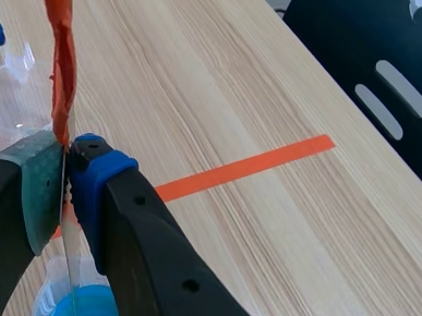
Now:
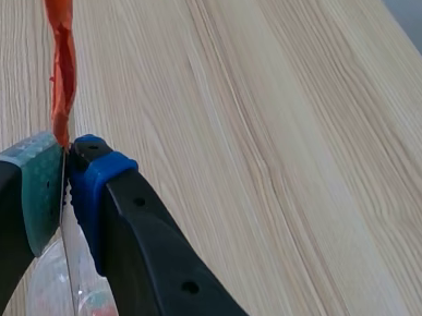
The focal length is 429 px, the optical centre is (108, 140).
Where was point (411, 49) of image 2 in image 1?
out of view
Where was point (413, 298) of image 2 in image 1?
[241, 111]
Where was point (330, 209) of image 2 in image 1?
[186, 70]
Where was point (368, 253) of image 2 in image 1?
[212, 91]
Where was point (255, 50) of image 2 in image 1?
out of view
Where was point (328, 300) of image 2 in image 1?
[187, 119]
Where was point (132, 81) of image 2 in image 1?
[40, 8]
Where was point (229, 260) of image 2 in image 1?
[119, 106]
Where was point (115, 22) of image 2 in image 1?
out of view
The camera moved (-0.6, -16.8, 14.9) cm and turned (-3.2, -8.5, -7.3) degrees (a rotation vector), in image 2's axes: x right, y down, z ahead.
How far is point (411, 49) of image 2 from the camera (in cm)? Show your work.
Same point in image 1: out of view, so can't triangulate
Estimated depth ≈ 48.0 cm
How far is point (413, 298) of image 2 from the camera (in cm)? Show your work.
Same point in image 1: (241, 111)
Lens distortion: too large to triangulate
Estimated depth ≈ 34.6 cm
